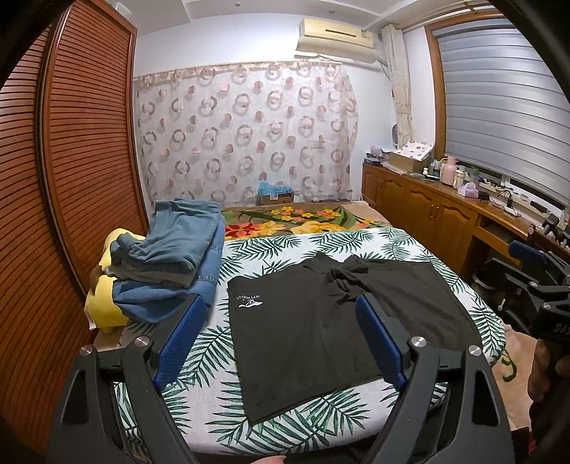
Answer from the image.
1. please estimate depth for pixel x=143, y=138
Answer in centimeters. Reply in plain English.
Roughly 166 cm from the viewpoint.
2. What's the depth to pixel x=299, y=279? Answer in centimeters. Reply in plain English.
39 cm, roughly.
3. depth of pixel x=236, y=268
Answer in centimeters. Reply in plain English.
Roughly 43 cm from the viewpoint.
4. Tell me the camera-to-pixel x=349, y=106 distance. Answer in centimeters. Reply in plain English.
I'd estimate 181 cm.
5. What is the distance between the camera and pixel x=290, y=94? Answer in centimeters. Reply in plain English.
Maybe 174 cm.
